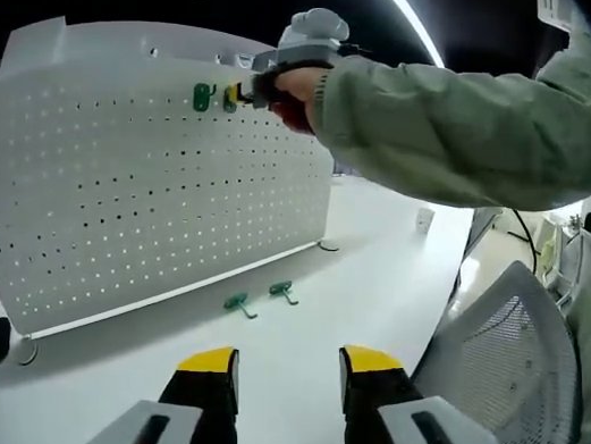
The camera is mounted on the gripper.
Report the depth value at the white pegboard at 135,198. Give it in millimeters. That's 273 mm.
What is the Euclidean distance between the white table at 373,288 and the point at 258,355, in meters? Roughly 0.268 m.
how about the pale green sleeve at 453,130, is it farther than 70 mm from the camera yes
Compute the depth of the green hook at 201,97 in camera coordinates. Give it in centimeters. That's 29.6 cm.
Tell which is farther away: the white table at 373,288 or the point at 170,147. The white table at 373,288 lies farther out.
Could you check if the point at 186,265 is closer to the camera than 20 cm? no
